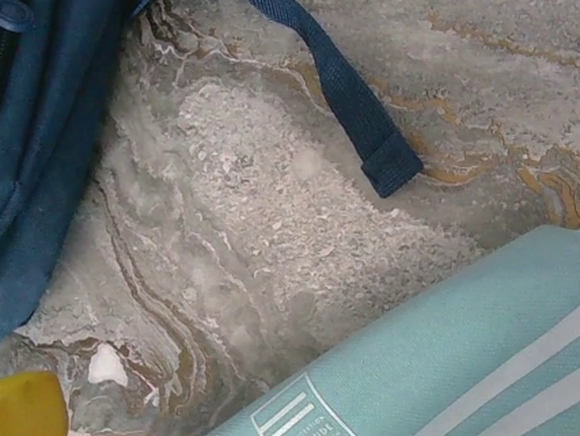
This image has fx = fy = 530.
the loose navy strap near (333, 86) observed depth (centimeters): 20.0
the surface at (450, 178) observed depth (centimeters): 18.2
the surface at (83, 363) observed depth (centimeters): 24.6
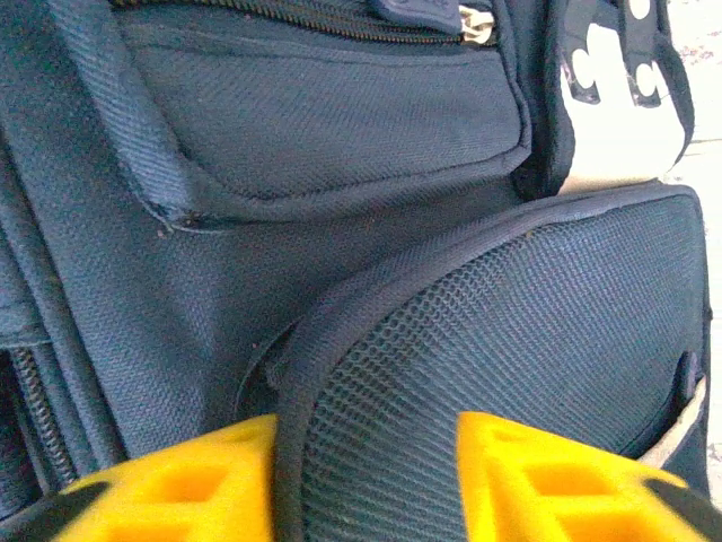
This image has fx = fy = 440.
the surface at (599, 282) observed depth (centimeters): 14.5
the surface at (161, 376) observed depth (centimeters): 9.5
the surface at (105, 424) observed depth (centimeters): 10.1
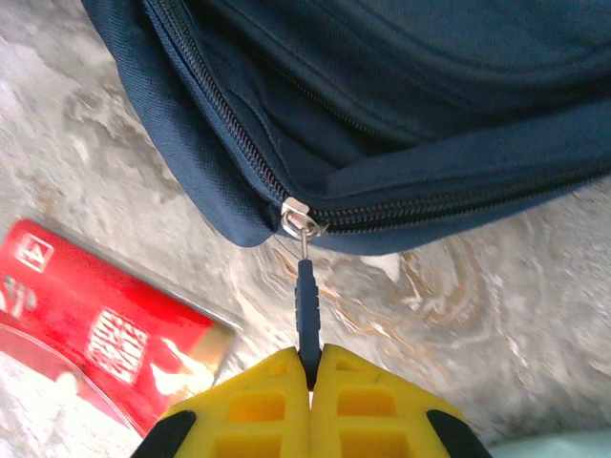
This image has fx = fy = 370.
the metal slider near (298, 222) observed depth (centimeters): 12.5
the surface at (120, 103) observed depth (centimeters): 23.5
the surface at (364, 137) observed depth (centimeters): 18.6
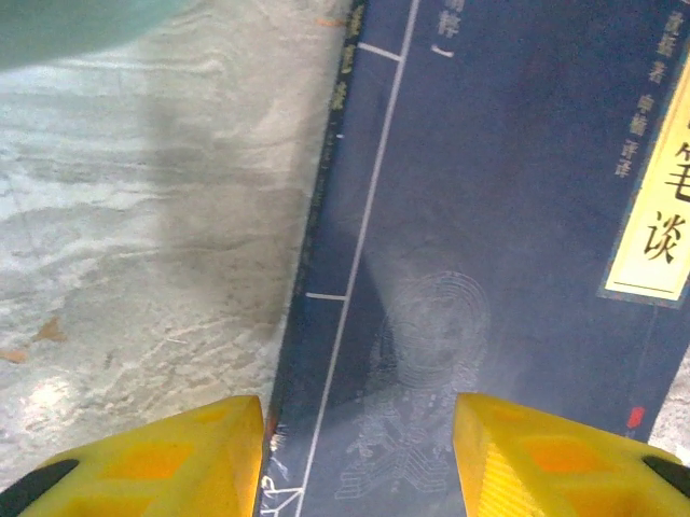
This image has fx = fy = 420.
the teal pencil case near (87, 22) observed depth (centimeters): 6.8
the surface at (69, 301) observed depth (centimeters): 7.9
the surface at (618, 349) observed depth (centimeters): 13.5
